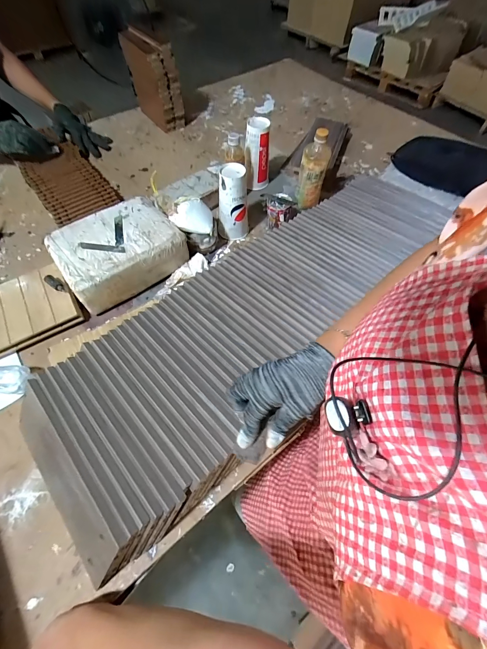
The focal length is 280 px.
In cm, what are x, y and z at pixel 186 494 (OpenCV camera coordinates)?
(-7.4, 22.2, 36.7)

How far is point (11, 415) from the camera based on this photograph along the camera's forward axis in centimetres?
52.2

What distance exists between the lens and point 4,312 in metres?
0.600

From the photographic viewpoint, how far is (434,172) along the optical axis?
686 millimetres

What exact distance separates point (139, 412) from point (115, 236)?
41.0 centimetres

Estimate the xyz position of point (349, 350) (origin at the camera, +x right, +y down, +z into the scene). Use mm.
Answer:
(99, 24, 261)

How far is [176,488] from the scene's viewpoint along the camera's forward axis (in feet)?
1.188

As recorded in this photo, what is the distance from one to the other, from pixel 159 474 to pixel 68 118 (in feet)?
3.707

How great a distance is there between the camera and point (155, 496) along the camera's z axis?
36.0 centimetres

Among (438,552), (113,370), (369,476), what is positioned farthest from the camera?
(113,370)

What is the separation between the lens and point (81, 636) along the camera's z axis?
11.54 inches

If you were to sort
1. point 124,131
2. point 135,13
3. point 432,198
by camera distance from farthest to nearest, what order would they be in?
1. point 135,13
2. point 124,131
3. point 432,198

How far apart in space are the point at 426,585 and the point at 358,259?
0.538 m

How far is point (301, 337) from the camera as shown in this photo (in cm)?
47.0

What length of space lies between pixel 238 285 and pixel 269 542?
1.505 feet

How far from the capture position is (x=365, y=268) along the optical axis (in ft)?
1.849

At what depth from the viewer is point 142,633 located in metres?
0.253

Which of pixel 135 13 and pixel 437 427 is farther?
pixel 135 13

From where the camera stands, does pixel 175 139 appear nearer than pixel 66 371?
No

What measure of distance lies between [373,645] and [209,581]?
1.197 meters

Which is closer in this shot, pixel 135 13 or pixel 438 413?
pixel 438 413

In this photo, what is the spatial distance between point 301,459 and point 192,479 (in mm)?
249

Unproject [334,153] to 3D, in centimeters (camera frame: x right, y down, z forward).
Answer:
(27.6, -51.5, 84.7)
